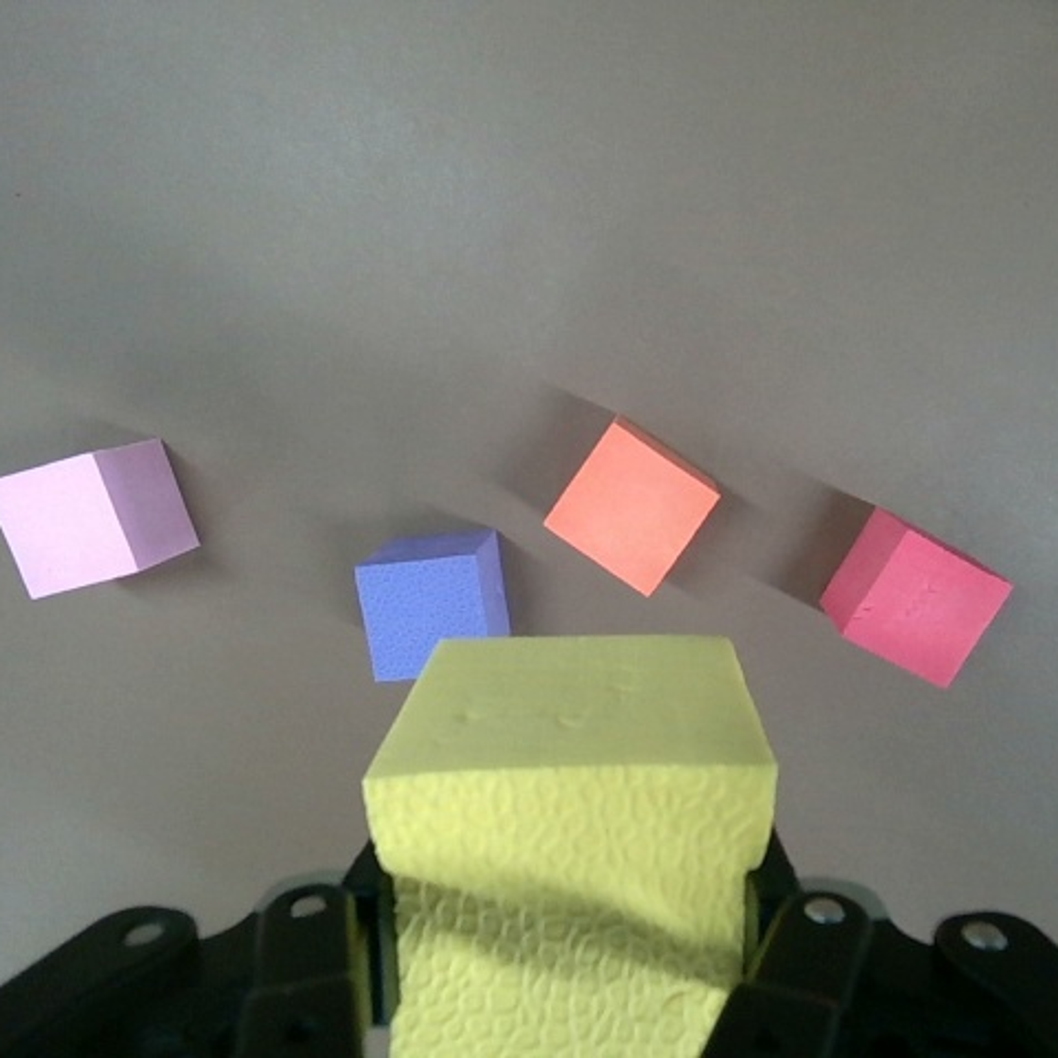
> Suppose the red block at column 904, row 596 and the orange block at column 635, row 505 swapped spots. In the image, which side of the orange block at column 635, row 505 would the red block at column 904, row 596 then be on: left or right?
Left.
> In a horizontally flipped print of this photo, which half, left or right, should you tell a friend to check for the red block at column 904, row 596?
Left.
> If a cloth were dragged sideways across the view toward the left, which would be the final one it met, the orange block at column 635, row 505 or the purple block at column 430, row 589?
The purple block.
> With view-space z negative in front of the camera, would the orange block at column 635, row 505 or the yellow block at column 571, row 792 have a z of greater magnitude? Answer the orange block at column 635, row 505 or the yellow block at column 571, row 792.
The orange block.
